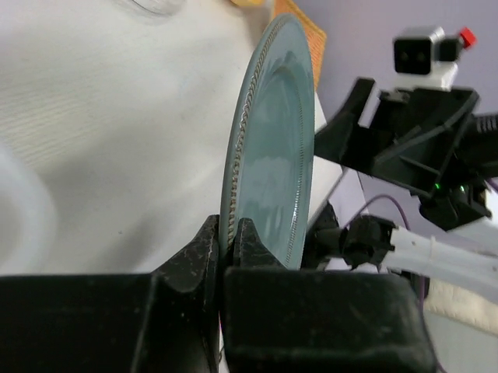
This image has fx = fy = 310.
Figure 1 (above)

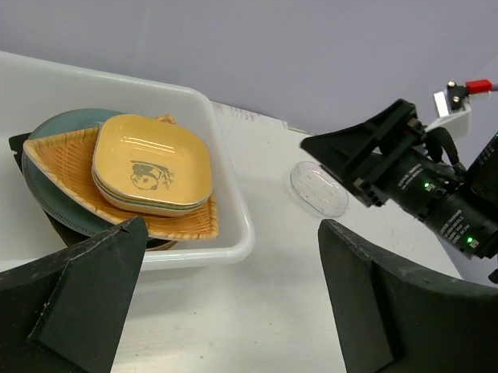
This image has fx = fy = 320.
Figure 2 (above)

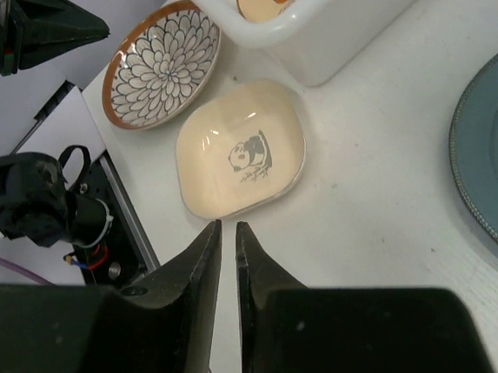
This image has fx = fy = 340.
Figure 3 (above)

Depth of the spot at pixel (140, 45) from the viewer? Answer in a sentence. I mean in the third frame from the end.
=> The camera is separated from the spot at pixel (140, 45) by 36.5cm.
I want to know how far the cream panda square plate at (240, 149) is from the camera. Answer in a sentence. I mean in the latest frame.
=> Relative to the camera, the cream panda square plate at (240, 149) sits at a depth of 38.7cm.
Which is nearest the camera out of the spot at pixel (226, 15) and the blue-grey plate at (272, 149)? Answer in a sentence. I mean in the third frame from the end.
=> For the spot at pixel (226, 15) versus the blue-grey plate at (272, 149), closer to the camera is the blue-grey plate at (272, 149).
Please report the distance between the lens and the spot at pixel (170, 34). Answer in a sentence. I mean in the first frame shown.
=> Measured from the camera, the spot at pixel (170, 34) is 40.1cm away.
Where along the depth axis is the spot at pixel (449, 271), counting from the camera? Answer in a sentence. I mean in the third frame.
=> The range from the camera to the spot at pixel (449, 271) is 25.9cm.
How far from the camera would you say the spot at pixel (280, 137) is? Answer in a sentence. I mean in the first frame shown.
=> The depth of the spot at pixel (280, 137) is 23.0cm.
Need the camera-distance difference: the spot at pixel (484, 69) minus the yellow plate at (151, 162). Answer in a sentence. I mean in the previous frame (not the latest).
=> Taking the yellow plate at (151, 162) as the reference, the spot at pixel (484, 69) is farther away by 41.6cm.
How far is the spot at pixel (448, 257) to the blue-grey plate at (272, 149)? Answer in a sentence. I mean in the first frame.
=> The vector from the spot at pixel (448, 257) to the blue-grey plate at (272, 149) has a length of 44.4cm.
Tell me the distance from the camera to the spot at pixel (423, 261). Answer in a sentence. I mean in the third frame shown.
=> Seen from the camera, the spot at pixel (423, 261) lies at a depth of 26.9cm.
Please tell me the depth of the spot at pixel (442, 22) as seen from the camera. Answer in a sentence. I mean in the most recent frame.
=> The depth of the spot at pixel (442, 22) is 32.9cm.
